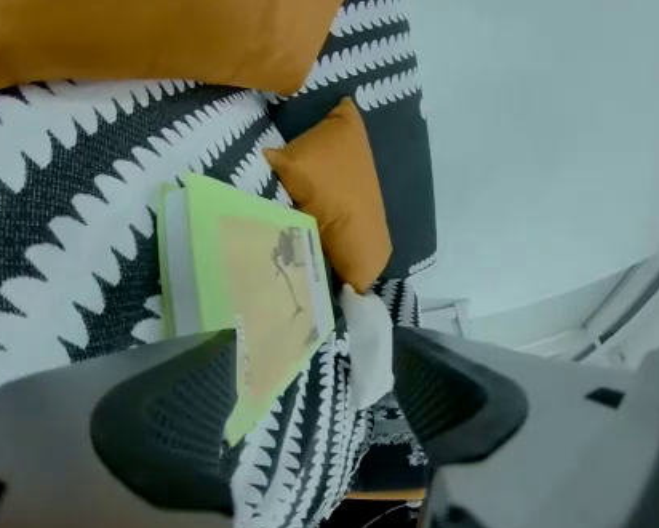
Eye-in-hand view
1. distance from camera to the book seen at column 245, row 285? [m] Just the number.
0.175
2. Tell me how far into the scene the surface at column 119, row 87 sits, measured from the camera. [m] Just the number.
0.103
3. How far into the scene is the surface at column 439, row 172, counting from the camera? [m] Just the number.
0.595
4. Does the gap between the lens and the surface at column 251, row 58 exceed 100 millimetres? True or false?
true
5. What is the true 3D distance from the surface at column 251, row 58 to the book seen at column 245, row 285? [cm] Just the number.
23.2
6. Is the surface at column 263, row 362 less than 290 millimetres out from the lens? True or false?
true
